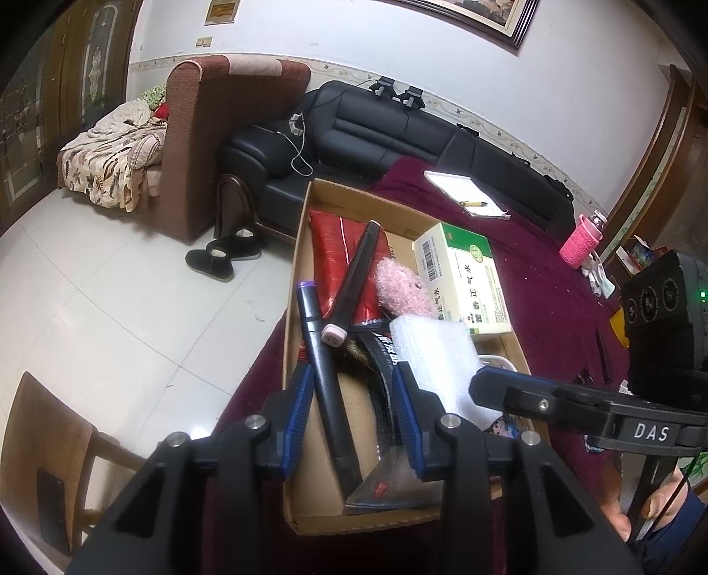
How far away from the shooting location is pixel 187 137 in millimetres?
793

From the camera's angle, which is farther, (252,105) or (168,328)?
(252,105)

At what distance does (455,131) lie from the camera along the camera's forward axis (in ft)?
4.127

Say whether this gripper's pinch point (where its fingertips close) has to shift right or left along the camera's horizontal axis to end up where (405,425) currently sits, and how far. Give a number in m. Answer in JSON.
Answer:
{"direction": "right", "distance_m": 0.018}

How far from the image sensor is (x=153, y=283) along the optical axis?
1.001m

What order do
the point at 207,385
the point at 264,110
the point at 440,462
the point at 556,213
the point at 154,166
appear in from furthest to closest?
the point at 556,213 → the point at 264,110 → the point at 154,166 → the point at 207,385 → the point at 440,462

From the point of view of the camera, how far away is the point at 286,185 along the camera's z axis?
3.551 ft

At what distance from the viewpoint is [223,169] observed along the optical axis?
105.6 centimetres

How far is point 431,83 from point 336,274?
1719mm

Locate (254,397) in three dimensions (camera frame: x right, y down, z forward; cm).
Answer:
(-6.3, 6.3, 15.7)

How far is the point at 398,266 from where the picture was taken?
0.621ft

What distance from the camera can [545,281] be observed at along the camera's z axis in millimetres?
442

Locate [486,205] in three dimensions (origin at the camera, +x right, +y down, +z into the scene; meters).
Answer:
(0.327, -0.229, 0.585)

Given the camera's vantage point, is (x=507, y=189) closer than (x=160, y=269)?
No

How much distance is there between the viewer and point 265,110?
113.1 cm

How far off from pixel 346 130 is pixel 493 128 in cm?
93.3

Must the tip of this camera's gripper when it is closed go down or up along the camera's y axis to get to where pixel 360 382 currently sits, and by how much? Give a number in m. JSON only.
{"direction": "down", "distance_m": 0.022}

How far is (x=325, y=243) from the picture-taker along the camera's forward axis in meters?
0.227

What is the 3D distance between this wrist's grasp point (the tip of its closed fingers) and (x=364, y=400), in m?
0.050

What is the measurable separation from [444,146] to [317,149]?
69.7cm

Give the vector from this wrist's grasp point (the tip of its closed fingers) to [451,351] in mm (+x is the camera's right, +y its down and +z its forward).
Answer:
(59, -3, 21)

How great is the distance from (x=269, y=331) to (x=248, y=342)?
98 mm

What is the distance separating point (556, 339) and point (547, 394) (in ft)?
1.037

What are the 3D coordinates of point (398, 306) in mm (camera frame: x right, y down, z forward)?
(30, 6, 174)

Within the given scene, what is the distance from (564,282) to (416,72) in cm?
151.3

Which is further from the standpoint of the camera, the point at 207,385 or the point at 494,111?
the point at 494,111

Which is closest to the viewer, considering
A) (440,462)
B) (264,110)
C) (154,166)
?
(440,462)
